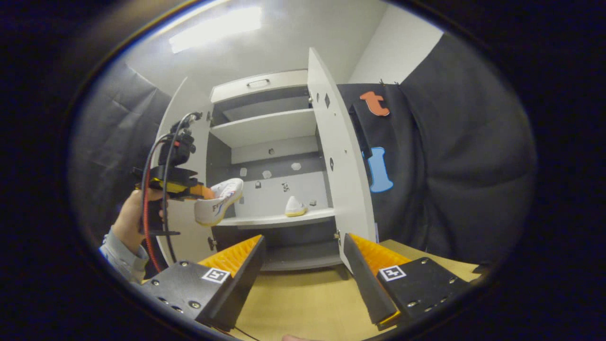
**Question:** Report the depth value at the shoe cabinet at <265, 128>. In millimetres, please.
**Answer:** It's 676 mm away.

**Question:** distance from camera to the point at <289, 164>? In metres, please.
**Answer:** The depth is 0.807 m.

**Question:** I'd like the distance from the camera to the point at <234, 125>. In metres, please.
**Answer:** Depth: 0.593 m.

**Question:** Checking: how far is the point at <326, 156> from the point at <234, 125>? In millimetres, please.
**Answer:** 438 mm or so.

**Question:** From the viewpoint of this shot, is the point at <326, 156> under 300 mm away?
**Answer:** No.

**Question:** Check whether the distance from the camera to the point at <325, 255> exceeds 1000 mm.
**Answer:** No.

